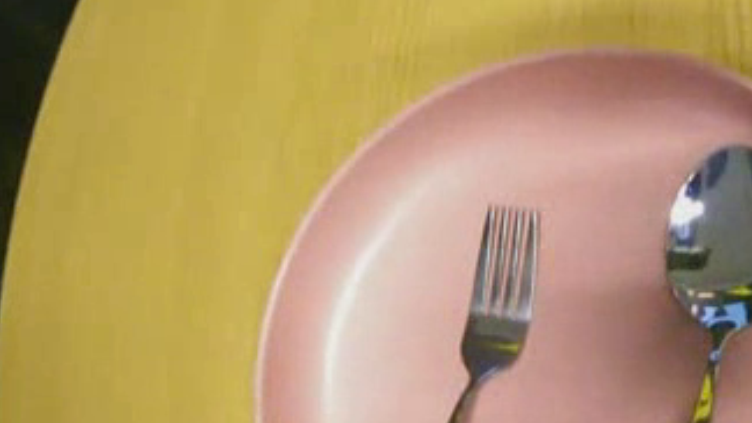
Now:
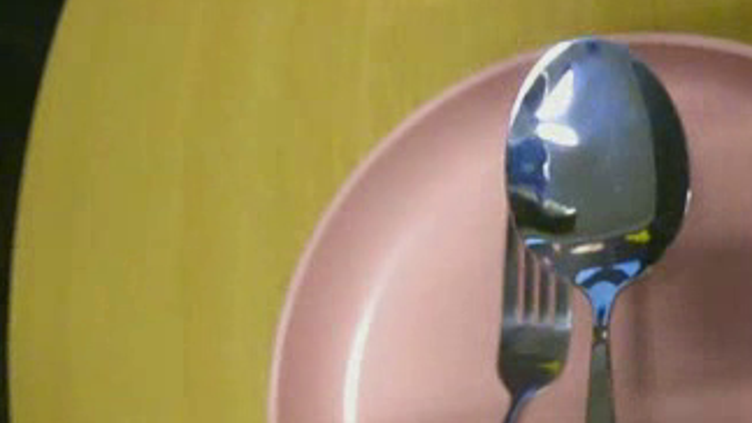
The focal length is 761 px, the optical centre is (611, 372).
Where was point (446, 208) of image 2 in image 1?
[424, 201]
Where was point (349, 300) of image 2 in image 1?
[333, 281]
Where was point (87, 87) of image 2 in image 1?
[100, 72]
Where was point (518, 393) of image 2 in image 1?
[477, 374]
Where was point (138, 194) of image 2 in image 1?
[142, 176]
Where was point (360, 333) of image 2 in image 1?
[341, 311]
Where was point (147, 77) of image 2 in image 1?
[160, 67]
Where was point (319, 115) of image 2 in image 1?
[319, 113]
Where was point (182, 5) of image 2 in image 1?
[199, 2]
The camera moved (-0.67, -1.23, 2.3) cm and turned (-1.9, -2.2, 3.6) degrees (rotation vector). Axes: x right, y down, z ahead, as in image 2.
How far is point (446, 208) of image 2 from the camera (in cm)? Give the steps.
In image 1: (424, 201)
Lens distortion: too large to triangulate
Depth: about 21.4 cm
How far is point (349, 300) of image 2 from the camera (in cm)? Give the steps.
In image 1: (333, 281)
Lens distortion: too large to triangulate
Depth: about 22.0 cm
